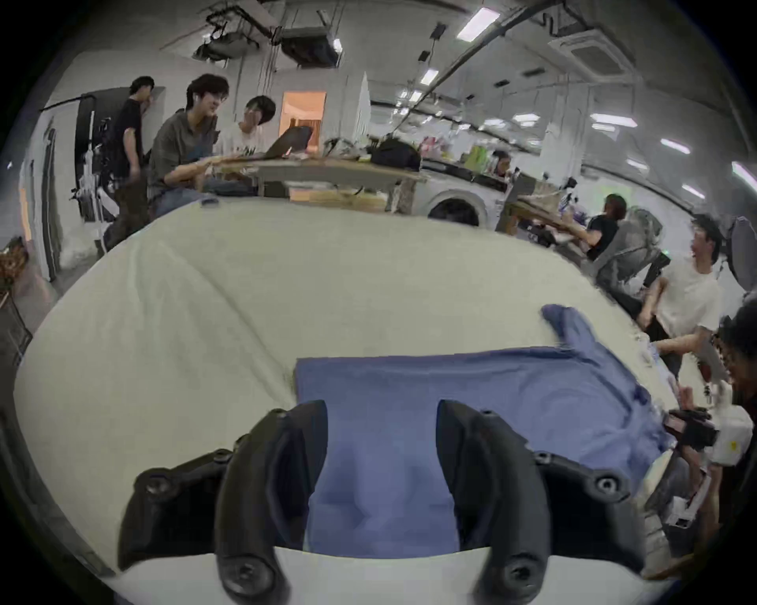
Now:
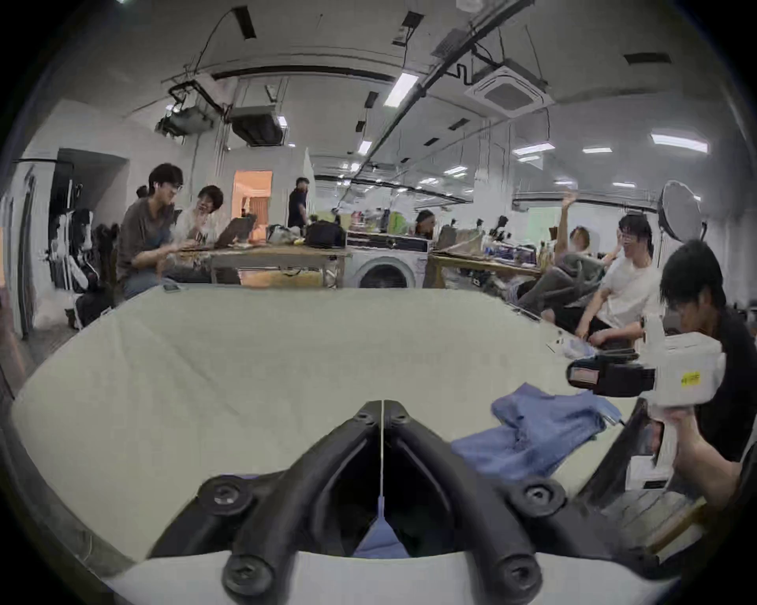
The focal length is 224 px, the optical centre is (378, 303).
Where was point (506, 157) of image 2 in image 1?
[582, 120]
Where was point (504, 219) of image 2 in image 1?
[573, 181]
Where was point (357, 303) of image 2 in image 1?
[438, 238]
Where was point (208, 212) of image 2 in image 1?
[256, 123]
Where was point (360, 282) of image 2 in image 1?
[430, 213]
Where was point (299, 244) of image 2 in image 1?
[365, 161]
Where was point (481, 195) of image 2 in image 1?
[550, 150]
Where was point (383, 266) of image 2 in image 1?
[455, 200]
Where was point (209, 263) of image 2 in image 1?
[256, 177]
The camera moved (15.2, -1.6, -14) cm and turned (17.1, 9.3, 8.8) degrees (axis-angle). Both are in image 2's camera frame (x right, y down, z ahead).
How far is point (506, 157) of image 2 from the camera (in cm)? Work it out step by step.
Match in image 1: (582, 120)
Lens distortion: too large to triangulate
Estimated depth ≈ 531.3 cm
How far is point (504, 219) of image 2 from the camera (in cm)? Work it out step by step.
Match in image 1: (573, 181)
Lens distortion: too large to triangulate
Estimated depth ≈ 390.8 cm
